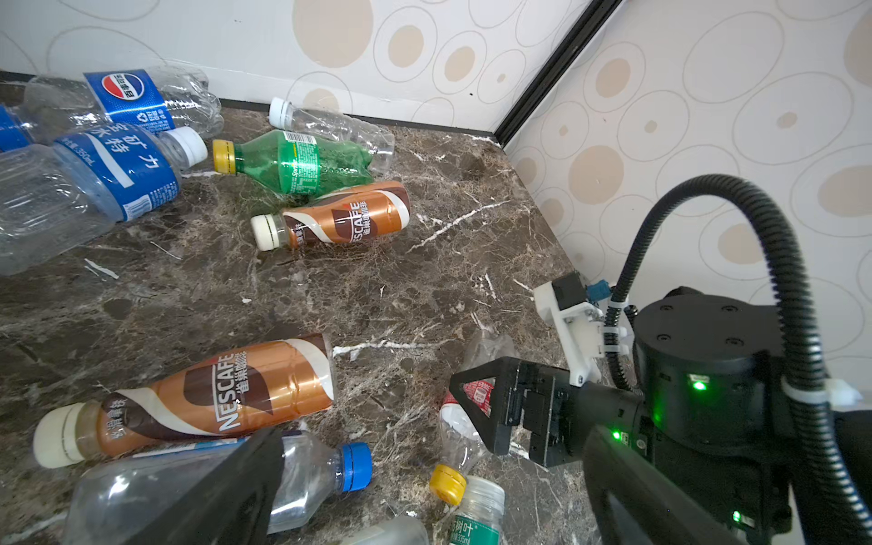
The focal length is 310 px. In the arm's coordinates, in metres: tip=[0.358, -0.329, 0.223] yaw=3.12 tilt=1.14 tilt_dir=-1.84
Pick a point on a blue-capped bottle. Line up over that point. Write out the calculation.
Blue-capped bottle: at (303, 476)
Going straight down, the gripper lands at: (318, 477)
Error right in the picture ≈ -0.010 m
Error up in the picture ≈ 0.001 m
Picture right, in the arm's axes = (cos(yaw), sin(yaw)) = (cos(3.12), sin(3.12)) = (-1.000, 0.022)
Picture up, in the arm's axes = (-sin(yaw), cos(yaw)) = (-0.022, -1.000)
Move = error right × picture right + error up × picture up = -0.010 × (-1.000, 0.022) + 0.001 × (-0.022, -1.000) = (0.010, -0.001) m
Goal = tip + move = (0.358, -0.329) + (0.010, -0.001) = (0.368, -0.330) m
Distance to move = √(0.010² + (-0.001)²) = 0.010 m
Lined up before moving (within 0.02 m)? 0.010 < 0.02, so yes
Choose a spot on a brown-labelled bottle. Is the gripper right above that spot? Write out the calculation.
Brown-labelled bottle: at (212, 390)
Going straight down, the gripper lands at: (318, 477)
Error right in the picture ≈ -0.077 m
Error up in the picture ≈ 0.043 m
Picture right, in the arm's axes = (cos(yaw), sin(yaw)) = (cos(3.12), sin(3.12)) = (-1.000, 0.022)
Picture up, in the arm's axes = (-sin(yaw), cos(yaw)) = (-0.022, -1.000)
Move = error right × picture right + error up × picture up = -0.077 × (-1.000, 0.022) + 0.043 × (-0.022, -1.000) = (0.076, -0.045) m
Goal = tip + move = (0.358, -0.329) + (0.076, -0.045) = (0.434, -0.374) m
Distance to move = √(0.076² + (-0.045)²) = 0.088 m
Lined up (within 0.02 m)? 0.088 ≥ 0.02, so no
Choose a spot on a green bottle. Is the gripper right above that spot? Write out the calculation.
Green bottle: at (303, 163)
Going straight down, the gripper lands at: (318, 477)
Error right in the picture ≈ -0.071 m
Error up in the picture ≈ 0.262 m
Picture right, in the arm's axes = (cos(yaw), sin(yaw)) = (cos(3.12), sin(3.12)) = (-1.000, 0.022)
Picture up, in the arm's axes = (-sin(yaw), cos(yaw)) = (-0.022, -1.000)
Move = error right × picture right + error up × picture up = -0.071 × (-1.000, 0.022) + 0.262 × (-0.022, -1.000) = (0.065, -0.264) m
Goal = tip + move = (0.358, -0.329) + (0.065, -0.264) = (0.423, -0.593) m
Distance to move = √(0.065² + (-0.264)²) = 0.272 m
Lined up (within 0.02 m)? 0.272 ≥ 0.02, so no
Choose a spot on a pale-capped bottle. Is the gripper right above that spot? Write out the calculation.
Pale-capped bottle: at (478, 496)
Going straight down, the gripper lands at: (318, 477)
Error right in the picture ≈ 0.144 m
Error up in the picture ≈ -0.010 m
Picture right, in the arm's axes = (cos(yaw), sin(yaw)) = (cos(3.12), sin(3.12)) = (-1.000, 0.022)
Picture up, in the arm's axes = (-sin(yaw), cos(yaw)) = (-0.022, -1.000)
Move = error right × picture right + error up × picture up = 0.144 × (-1.000, 0.022) + (-0.010) × (-0.022, -1.000) = (-0.144, 0.013) m
Goal = tip + move = (0.358, -0.329) + (-0.144, 0.013) = (0.214, -0.316) m
Distance to move = √((-0.144)² + 0.013²) = 0.145 m
Lined up (within 0.02 m)? 0.145 ≥ 0.02, so no
